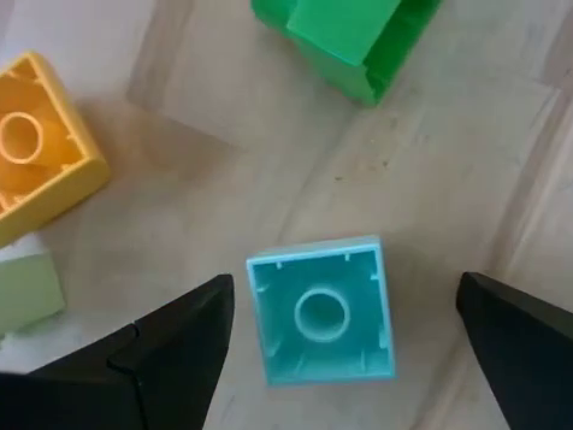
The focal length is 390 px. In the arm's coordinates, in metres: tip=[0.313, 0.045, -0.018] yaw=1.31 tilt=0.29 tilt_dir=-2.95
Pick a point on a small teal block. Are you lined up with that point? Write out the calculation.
Small teal block: pixel (322, 310)
Spot straight below the gripper: (352, 288)
Gap right in the image: about -0.007 m
Gap up in the image: about -0.001 m
Image right, in the arm's axes = (cos(yaw), sin(yaw)) = (cos(1.31), sin(1.31)) = (0.258, 0.966)
Image up, in the arm's axes = (-sin(yaw), cos(yaw)) = (-0.966, 0.258)
Move = gap right * image right + gap up * image up = -0.007 * (0.258, 0.966) + (-0.001) * (-0.966, 0.258) = (-0.001, -0.007) m
Goal = tip + move = (0.313, 0.045) + (-0.001, -0.007) = (0.312, 0.038) m
Distance to move = sqrt((-0.001)^2 + (-0.007)^2) = 0.007 m
Lined up (within 0.02 m)? 0.007 < 0.02, so yes
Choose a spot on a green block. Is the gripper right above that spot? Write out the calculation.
Green block: pixel (352, 35)
Spot straight below the gripper: (352, 288)
Gap right in the image: about 0.000 m
Gap up in the image: about 0.058 m
Image right, in the arm's axes = (cos(yaw), sin(yaw)) = (cos(1.31), sin(1.31)) = (0.258, 0.966)
Image up, in the arm's axes = (-sin(yaw), cos(yaw)) = (-0.966, 0.258)
Move = gap right * image right + gap up * image up = 0.000 * (0.258, 0.966) + 0.058 * (-0.966, 0.258) = (-0.056, 0.015) m
Goal = tip + move = (0.313, 0.045) + (-0.056, 0.015) = (0.257, 0.060) m
Distance to move = sqrt((-0.056)^2 + 0.015^2) = 0.058 m
Lined up (within 0.02 m)? 0.058 >= 0.02, so no
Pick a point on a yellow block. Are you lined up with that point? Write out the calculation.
Yellow block: pixel (1, 152)
Spot straight below the gripper: (352, 288)
Gap right in the image: about -0.090 m
Gap up in the image: about 0.038 m
Image right, in the arm's axes = (cos(yaw), sin(yaw)) = (cos(1.31), sin(1.31)) = (0.258, 0.966)
Image up, in the arm's axes = (-sin(yaw), cos(yaw)) = (-0.966, 0.258)
Move = gap right * image right + gap up * image up = -0.090 * (0.258, 0.966) + 0.038 * (-0.966, 0.258) = (-0.060, -0.077) m
Goal = tip + move = (0.313, 0.045) + (-0.060, -0.077) = (0.253, -0.032) m
Distance to move = sqrt((-0.060)^2 + (-0.077)^2) = 0.098 m
Lined up (within 0.02 m)? 0.098 >= 0.02, so no
